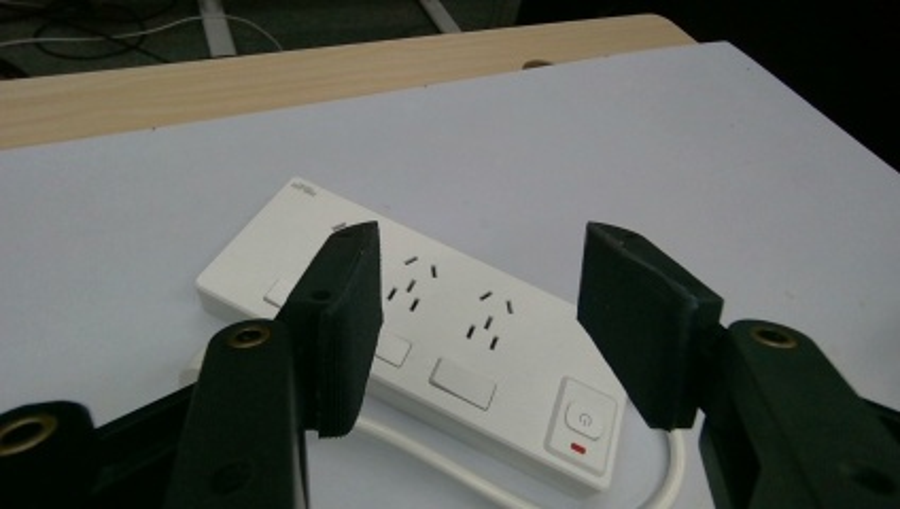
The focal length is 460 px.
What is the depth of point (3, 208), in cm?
24.7
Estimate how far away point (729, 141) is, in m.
0.415
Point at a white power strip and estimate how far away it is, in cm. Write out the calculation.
Pixel: (489, 365)
Edges: (392, 404), (466, 256)
Span in the image = sqrt((466 - 392)**2 + (404 - 256)**2) = 165 px
Physical span ~ 8.6 cm
Depth = focal length * physical span / span in the image = 460 * 8.6 / 165 = 24.0 cm
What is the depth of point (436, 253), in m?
0.252
